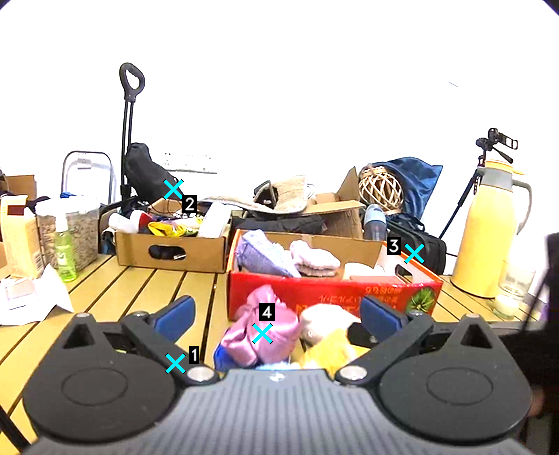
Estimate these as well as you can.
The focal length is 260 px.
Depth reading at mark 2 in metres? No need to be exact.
approximately 0.80 m
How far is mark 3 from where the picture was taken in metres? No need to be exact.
approximately 0.58 m
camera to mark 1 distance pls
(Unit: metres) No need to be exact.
approximately 0.06 m
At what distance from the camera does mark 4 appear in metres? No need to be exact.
approximately 0.21 m
